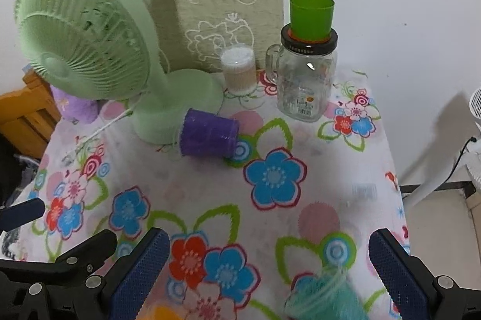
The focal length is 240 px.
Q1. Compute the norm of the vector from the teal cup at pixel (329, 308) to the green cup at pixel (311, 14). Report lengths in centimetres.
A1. About 30.3 centimetres

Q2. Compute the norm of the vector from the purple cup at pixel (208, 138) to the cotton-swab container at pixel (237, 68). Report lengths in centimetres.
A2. About 13.3 centimetres

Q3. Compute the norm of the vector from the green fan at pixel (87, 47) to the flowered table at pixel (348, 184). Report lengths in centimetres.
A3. About 35.1 centimetres

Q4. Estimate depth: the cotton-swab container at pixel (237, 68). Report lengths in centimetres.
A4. About 36.1 centimetres

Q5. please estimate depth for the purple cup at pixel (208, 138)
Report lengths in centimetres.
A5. About 30.5 centimetres

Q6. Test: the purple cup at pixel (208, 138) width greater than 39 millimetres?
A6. Yes

